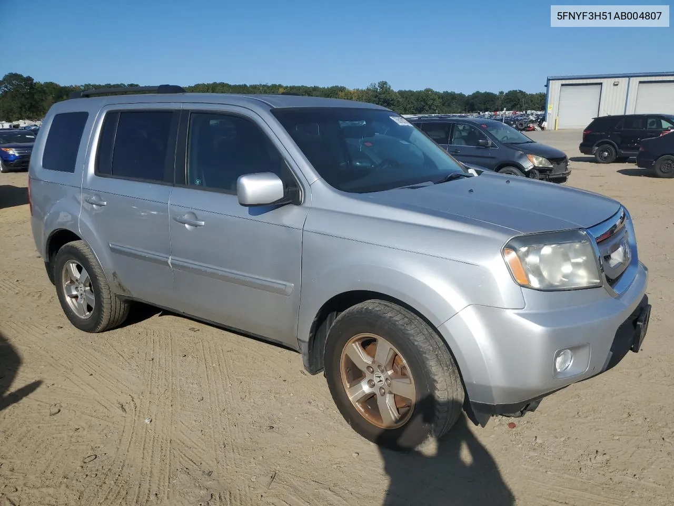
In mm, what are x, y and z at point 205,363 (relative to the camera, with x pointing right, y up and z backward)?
(-1025, -857, -4242)

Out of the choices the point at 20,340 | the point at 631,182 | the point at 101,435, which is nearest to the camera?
the point at 101,435

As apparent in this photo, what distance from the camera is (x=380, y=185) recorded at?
132 inches

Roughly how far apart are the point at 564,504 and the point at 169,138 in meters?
3.31

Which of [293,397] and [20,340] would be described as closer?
[293,397]

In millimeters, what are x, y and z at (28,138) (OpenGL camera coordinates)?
(-12166, 4512, -21500)

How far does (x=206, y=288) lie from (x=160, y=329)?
1.51 meters

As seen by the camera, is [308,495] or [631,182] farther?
[631,182]

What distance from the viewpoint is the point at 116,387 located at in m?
3.90

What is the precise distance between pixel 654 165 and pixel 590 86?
3488 cm

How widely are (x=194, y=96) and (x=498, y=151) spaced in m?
8.91

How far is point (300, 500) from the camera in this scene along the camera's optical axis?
8.91 ft

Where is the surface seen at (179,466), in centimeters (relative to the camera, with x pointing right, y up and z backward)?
(-86, -117, -300)

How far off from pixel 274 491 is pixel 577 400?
2.03 metres

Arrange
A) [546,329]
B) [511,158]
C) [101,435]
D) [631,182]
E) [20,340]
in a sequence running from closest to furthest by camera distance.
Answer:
[546,329] → [101,435] → [20,340] → [511,158] → [631,182]

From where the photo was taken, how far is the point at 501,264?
8.22 feet

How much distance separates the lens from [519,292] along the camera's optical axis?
2.49m

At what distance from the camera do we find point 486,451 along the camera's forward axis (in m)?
3.05

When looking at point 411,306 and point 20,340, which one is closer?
point 411,306

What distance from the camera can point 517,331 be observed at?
8.08 ft

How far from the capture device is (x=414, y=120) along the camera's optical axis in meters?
13.4

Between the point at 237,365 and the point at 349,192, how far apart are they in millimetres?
1802

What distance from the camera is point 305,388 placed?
381 cm
